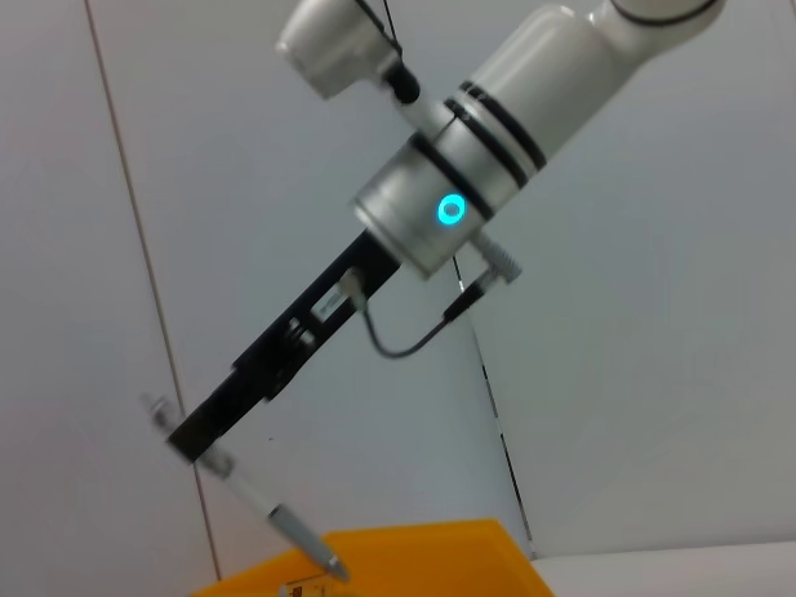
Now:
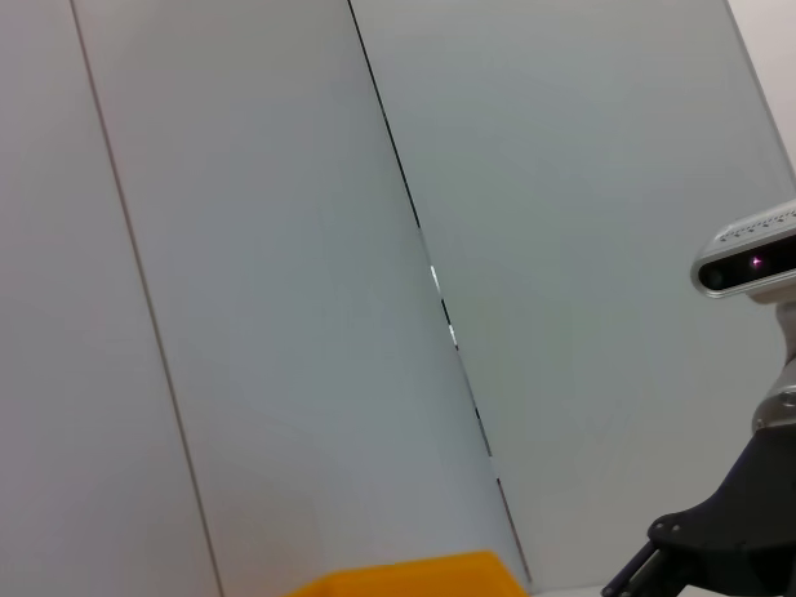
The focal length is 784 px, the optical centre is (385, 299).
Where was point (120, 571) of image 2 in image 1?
[108, 526]
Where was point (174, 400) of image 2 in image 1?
[169, 350]
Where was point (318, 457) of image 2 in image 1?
[318, 413]
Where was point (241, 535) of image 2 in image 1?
[237, 491]
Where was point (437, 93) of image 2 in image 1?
[457, 33]
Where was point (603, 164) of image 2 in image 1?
[630, 114]
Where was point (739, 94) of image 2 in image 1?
[782, 42]
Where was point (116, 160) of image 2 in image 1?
[111, 92]
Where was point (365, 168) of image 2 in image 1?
[377, 112]
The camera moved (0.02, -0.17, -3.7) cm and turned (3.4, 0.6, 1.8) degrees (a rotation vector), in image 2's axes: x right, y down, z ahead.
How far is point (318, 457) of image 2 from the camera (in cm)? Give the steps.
Match in image 1: (318, 413)
Lens distortion: small
With the camera's turn undone = (318, 413) rotated by (-3.4, -0.6, -1.8) degrees = (313, 463)
Disparity in y = 463 - 457 = 6 px, too small to triangulate
Depth by eye ≈ 74.2 cm
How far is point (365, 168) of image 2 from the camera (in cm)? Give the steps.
Match in image 1: (377, 112)
Lens distortion: small
With the camera's turn undone = (377, 112) rotated by (-3.4, -0.6, -1.8) degrees = (364, 161)
Disparity in y = 161 - 168 = -7 px, too small to triangulate
Depth by eye ≈ 93.4 cm
